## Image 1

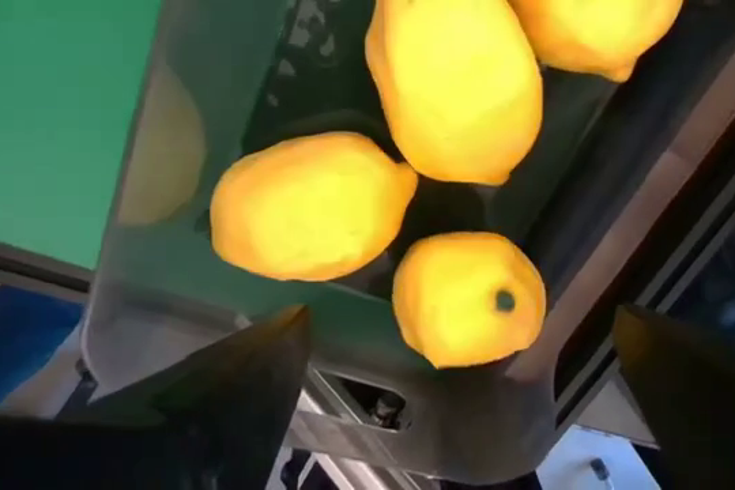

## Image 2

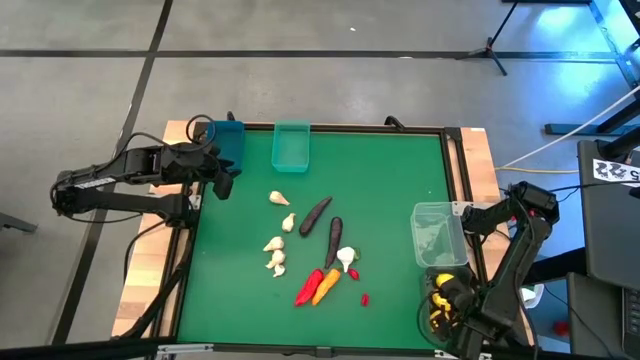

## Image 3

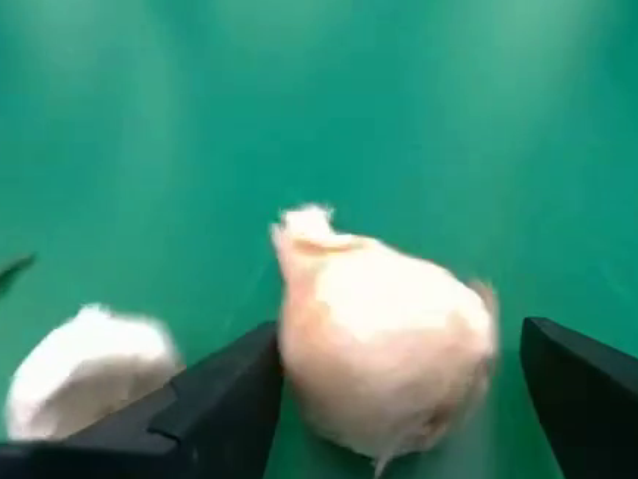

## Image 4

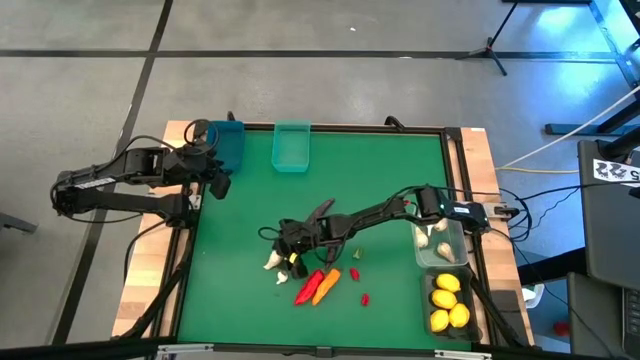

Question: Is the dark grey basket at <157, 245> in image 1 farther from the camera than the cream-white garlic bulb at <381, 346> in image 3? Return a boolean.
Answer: True

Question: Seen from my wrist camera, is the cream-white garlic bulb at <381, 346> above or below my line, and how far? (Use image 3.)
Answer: 1.1 centimetres up.

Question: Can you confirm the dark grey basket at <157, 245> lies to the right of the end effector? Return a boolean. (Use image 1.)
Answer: False

